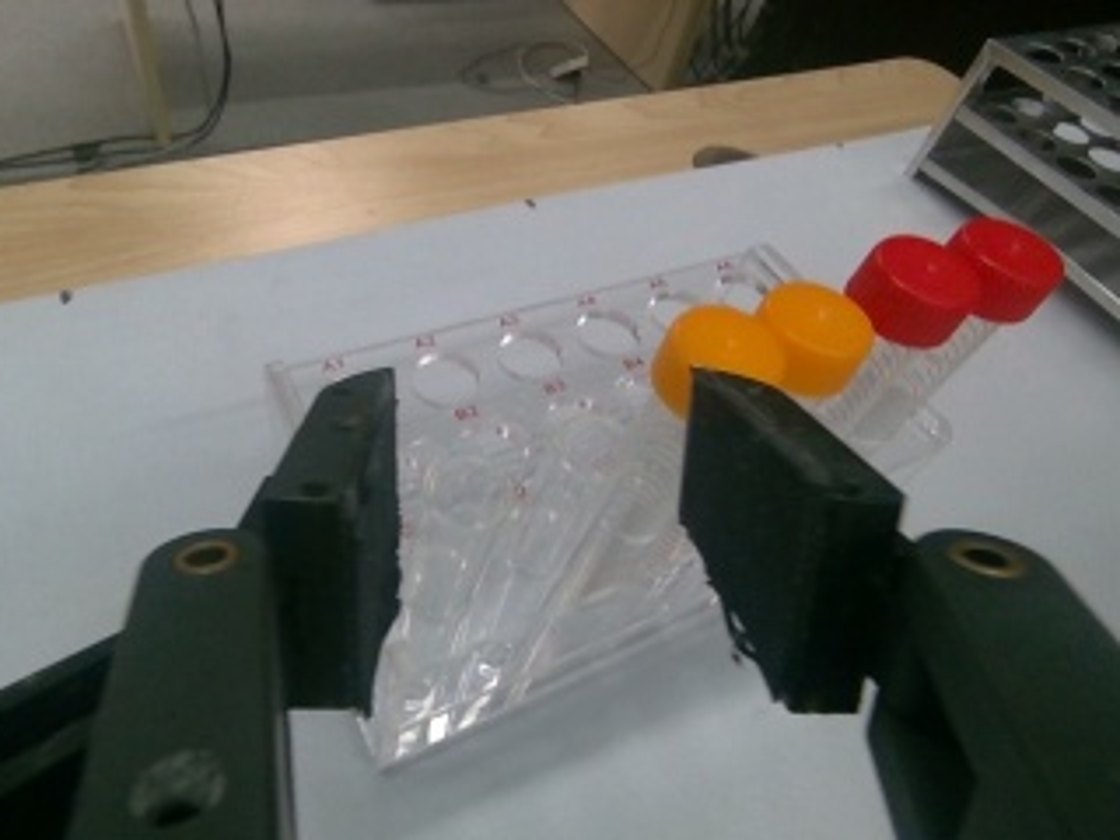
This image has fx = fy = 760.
the red cap at pixel (915, 288) width across: 2.0 cm
depth at the orange cap at pixel (719, 341): 12.9 cm
the red cap at pixel (915, 288) z-depth: 13.7 cm
distance between the orange cap at pixel (719, 341) and the red cap at pixel (915, 288): 4.1 cm
